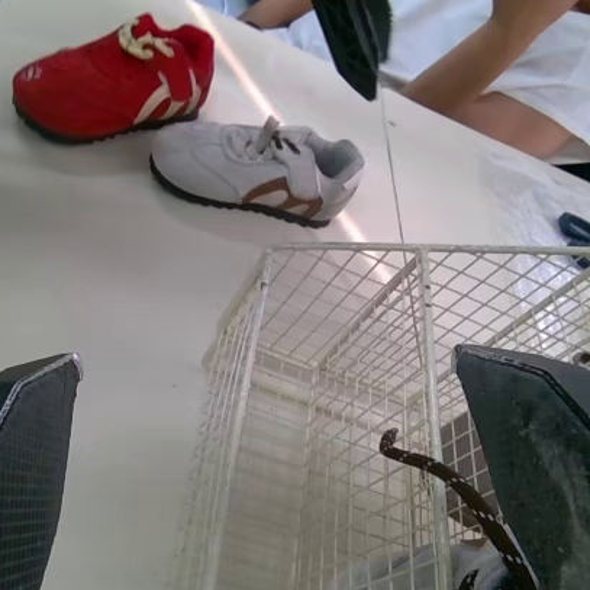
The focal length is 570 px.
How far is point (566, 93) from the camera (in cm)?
79.7
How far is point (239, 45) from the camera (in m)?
0.575
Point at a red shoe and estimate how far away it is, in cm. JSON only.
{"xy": [141, 76], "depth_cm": 40.7}
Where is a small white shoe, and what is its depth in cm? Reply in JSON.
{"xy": [290, 174], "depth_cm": 41.3}
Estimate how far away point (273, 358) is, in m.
0.371
